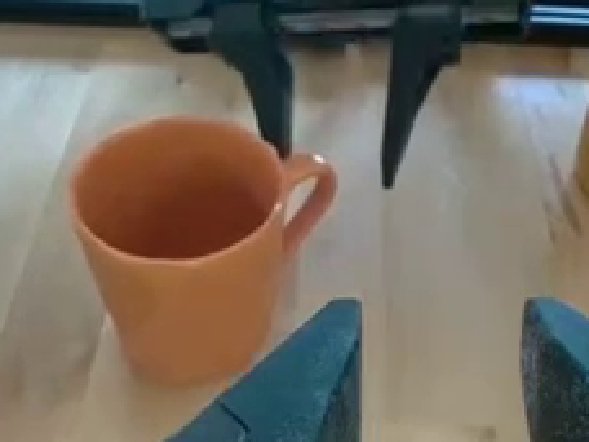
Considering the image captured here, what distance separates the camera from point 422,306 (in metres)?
0.43

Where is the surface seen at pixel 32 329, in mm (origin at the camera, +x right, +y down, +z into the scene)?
(-127, 53, 423)

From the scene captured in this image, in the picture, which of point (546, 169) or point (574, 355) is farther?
point (546, 169)

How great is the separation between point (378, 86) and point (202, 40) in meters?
0.19

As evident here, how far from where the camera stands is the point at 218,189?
39.1 centimetres

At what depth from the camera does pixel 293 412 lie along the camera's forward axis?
7.4 centimetres

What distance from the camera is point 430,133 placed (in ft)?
1.73

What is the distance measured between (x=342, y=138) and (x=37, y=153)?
0.18 m

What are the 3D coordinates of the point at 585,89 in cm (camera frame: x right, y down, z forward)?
(20.2, -9.1, 56.2)

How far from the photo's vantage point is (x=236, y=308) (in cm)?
36.6

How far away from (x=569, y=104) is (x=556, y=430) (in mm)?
498

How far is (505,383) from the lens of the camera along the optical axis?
1.312 feet

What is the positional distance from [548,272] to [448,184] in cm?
8.3

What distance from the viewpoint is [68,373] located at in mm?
405

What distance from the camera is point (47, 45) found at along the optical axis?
1.934ft

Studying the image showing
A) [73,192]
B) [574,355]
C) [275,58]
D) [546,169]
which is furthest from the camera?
[546,169]

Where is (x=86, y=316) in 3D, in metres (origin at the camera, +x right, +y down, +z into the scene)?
(-0.102, 0.047, 0.428)

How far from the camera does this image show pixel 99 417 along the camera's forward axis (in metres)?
0.39

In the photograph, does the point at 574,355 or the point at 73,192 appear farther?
the point at 73,192

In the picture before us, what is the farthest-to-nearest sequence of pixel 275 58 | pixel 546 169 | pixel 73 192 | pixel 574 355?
pixel 546 169
pixel 275 58
pixel 73 192
pixel 574 355

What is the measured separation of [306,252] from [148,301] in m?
0.13

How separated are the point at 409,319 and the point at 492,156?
0.461 ft
